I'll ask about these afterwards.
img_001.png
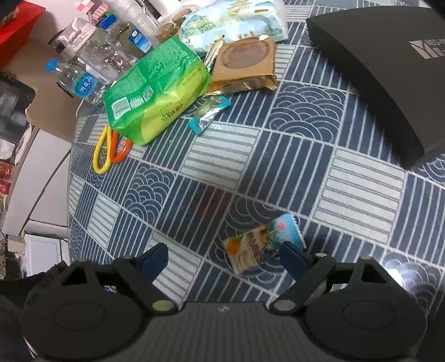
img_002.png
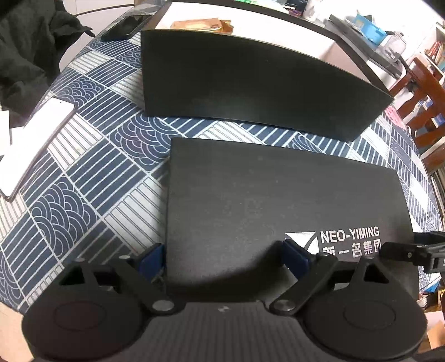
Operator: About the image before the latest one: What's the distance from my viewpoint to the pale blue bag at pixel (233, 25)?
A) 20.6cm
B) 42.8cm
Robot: A)
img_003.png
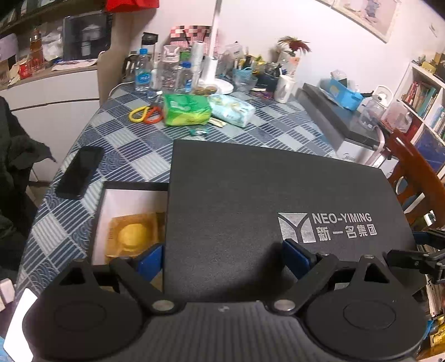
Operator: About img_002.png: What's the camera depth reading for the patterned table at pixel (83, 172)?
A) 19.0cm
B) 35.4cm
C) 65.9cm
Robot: A)
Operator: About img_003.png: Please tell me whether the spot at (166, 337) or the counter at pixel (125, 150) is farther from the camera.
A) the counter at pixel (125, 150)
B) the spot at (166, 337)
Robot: A)
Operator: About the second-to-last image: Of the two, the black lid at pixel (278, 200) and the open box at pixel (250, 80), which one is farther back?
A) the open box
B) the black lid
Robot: A)
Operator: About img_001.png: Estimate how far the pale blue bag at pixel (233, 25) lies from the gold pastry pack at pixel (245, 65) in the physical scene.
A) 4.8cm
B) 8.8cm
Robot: B)
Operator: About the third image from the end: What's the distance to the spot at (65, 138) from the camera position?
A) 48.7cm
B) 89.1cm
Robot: A)
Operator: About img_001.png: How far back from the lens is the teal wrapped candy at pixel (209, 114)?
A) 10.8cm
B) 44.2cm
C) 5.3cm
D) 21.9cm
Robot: D)
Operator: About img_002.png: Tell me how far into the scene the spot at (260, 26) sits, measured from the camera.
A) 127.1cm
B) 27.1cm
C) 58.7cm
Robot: B)
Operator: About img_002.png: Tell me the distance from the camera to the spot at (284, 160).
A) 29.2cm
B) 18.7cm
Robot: B)
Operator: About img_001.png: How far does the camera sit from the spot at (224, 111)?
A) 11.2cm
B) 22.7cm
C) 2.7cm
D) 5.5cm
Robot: B)
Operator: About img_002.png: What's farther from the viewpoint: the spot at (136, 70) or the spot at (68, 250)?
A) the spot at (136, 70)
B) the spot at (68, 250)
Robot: A)
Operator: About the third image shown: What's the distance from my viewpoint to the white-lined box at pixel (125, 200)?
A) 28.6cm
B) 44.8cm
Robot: A)
